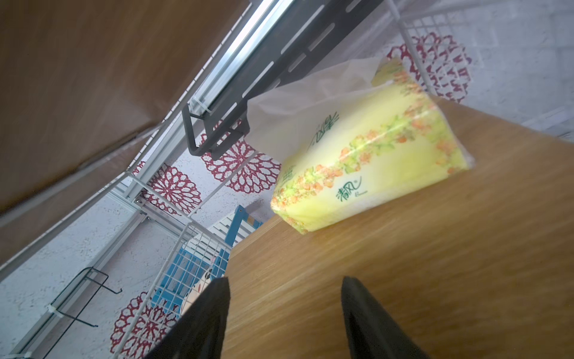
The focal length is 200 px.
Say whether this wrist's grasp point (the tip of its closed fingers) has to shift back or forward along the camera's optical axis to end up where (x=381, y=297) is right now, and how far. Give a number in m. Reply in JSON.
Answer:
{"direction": "forward", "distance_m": 0.019}

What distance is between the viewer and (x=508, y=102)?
34.0 centimetres

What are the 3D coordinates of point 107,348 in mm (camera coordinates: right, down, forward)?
(-420, 381, 474)

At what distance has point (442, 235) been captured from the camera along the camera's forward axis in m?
0.112

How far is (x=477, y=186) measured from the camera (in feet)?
0.375

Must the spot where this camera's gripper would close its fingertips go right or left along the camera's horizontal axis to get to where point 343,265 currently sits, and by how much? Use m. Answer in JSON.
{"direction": "right", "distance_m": 0.042}

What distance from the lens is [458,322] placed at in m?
0.087

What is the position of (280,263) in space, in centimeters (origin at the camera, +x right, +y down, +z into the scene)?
(-0.4, 8.1, 20.2)

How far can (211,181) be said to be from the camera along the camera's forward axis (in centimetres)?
55.9

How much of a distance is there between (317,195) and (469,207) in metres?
0.088

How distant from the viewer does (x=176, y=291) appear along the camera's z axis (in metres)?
0.561

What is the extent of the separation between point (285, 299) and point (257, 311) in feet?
0.111

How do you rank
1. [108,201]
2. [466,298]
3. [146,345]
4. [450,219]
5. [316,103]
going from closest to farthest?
1. [466,298]
2. [450,219]
3. [316,103]
4. [146,345]
5. [108,201]

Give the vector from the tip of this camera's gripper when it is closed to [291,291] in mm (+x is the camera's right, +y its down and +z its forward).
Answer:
(5, 38, 70)

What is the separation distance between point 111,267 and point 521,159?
763 millimetres

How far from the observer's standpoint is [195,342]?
6.9 centimetres

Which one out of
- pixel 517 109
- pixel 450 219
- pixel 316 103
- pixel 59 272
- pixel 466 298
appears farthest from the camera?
pixel 59 272

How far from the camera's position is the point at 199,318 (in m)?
0.072

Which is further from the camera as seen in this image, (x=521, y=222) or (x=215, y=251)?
(x=215, y=251)

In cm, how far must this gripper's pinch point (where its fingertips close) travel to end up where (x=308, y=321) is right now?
6.3

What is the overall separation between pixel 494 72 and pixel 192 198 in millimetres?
718

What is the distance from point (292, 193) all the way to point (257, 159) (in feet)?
1.149

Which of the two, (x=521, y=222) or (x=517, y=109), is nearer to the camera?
(x=521, y=222)

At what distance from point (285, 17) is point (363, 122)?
0.797ft

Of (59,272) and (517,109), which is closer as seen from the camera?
(517,109)

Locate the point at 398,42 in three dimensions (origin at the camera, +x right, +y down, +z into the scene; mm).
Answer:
(180, -197, 318)

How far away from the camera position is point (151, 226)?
2.132 ft
